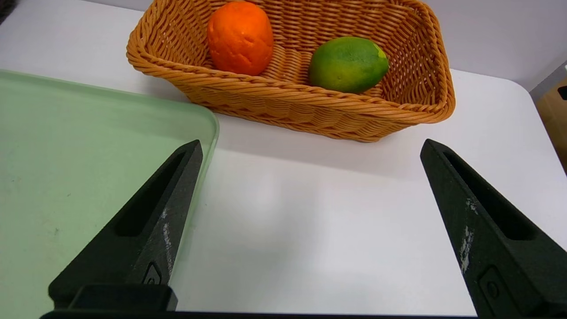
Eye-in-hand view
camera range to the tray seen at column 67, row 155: 28.3 cm
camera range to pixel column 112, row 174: 27.8 cm
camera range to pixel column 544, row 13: 35.5 cm
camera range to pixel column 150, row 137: 30.7 cm
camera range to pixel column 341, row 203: 29.5 cm
